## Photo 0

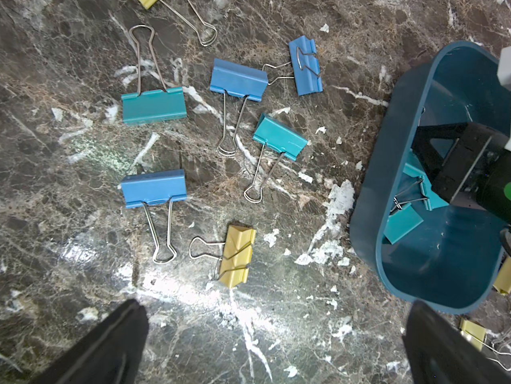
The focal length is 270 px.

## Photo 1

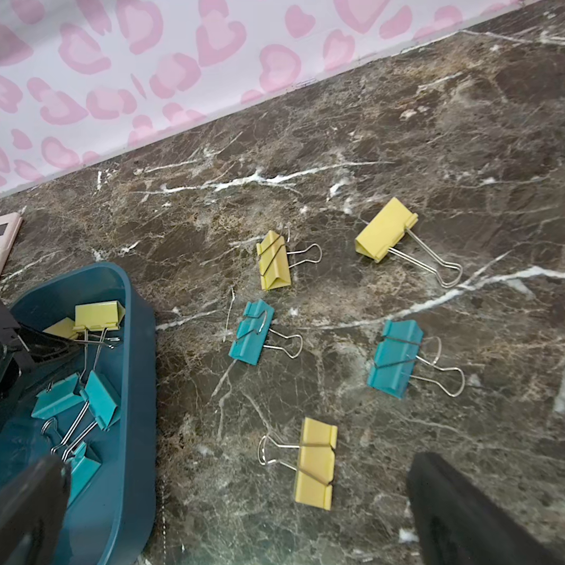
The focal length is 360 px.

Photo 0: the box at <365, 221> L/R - Right
